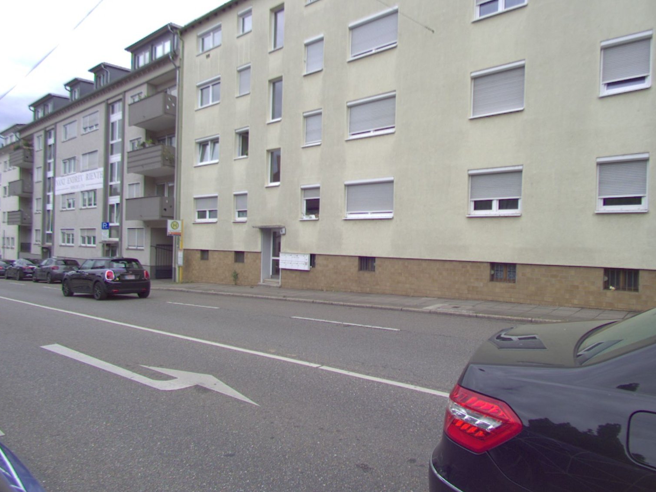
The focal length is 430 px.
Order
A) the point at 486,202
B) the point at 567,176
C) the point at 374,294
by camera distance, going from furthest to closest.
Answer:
the point at 374,294, the point at 486,202, the point at 567,176

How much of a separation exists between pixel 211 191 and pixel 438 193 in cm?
1263

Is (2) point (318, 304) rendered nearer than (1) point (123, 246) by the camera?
Yes

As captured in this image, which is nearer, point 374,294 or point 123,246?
point 374,294

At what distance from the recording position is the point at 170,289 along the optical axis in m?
20.2

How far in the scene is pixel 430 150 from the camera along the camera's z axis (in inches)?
545

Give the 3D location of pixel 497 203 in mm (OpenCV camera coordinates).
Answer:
(5008, -1211, 12551)

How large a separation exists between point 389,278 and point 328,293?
103 inches

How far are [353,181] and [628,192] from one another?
862cm

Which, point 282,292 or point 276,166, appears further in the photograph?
point 276,166

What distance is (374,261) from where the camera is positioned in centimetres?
1548

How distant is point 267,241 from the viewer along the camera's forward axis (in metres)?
19.5

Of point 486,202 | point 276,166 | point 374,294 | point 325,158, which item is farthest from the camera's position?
point 276,166

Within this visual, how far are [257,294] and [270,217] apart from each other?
3.68 metres

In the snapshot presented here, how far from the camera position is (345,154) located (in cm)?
1618

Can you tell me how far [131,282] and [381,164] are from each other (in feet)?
29.8

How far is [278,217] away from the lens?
61.3 ft

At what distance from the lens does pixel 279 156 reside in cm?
1856

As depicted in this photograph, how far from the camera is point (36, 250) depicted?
131 ft

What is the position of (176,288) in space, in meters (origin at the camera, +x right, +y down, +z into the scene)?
(-7.22, 1.96, 21.04)

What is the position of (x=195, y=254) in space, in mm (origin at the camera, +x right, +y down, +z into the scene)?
(-6940, 424, 23012)

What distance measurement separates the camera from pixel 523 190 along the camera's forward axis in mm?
11888

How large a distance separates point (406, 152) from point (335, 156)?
3.17 meters
